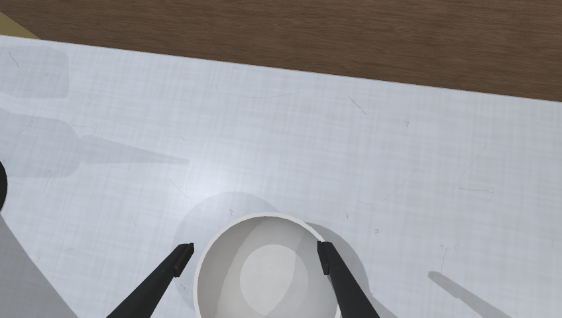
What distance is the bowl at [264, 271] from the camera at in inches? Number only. 10.6
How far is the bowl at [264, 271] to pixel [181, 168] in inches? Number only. 4.7
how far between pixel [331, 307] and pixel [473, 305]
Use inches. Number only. 4.5
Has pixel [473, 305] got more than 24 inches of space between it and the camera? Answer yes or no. No.
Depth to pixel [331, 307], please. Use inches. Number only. 9.1
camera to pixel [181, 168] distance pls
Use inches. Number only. 11.8
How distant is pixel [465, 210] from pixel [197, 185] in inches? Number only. 9.0
